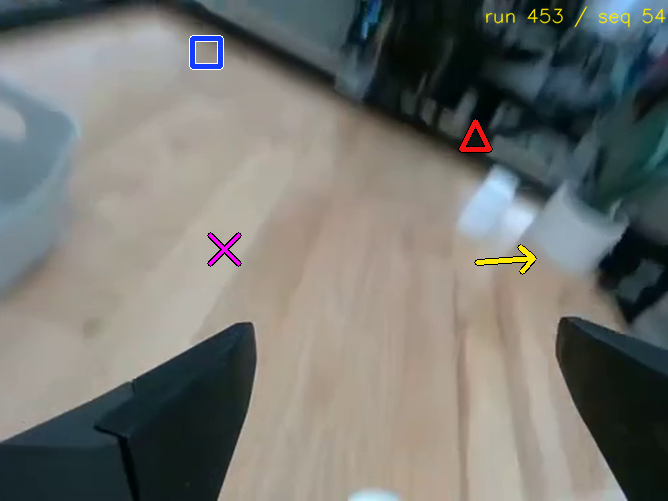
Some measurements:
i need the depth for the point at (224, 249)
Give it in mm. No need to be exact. approx. 359 mm
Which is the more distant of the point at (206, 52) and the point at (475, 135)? the point at (475, 135)
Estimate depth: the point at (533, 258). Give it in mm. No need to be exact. approx. 565 mm
